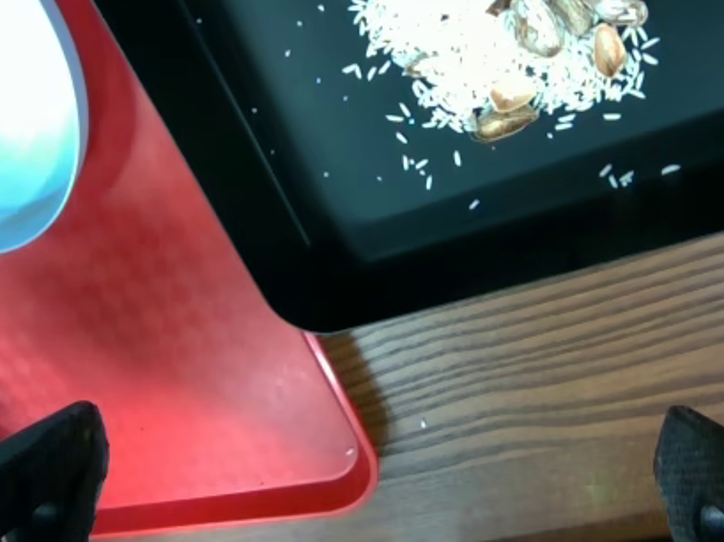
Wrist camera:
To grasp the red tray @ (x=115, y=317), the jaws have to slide left.
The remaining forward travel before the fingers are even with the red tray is 201 millimeters.
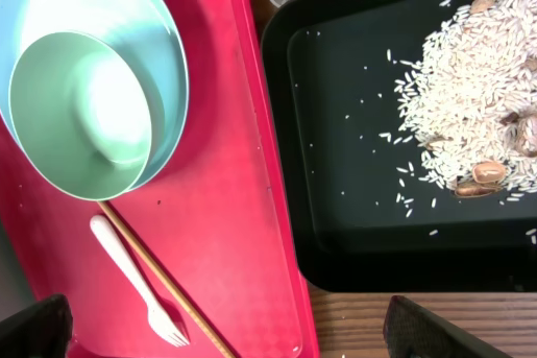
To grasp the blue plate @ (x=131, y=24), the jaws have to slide left.
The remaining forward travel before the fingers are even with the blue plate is 205 millimeters.
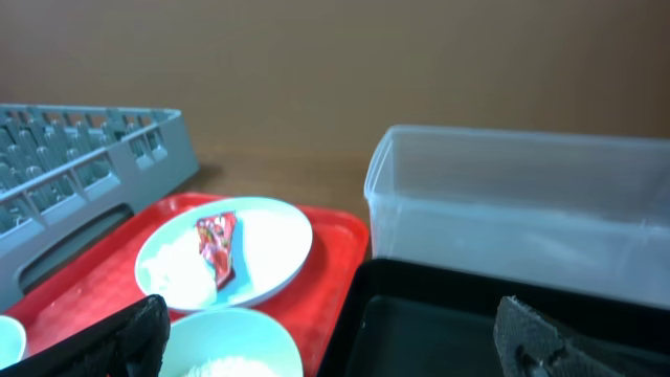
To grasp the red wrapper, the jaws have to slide left.
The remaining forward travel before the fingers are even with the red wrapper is 279 millimeters.
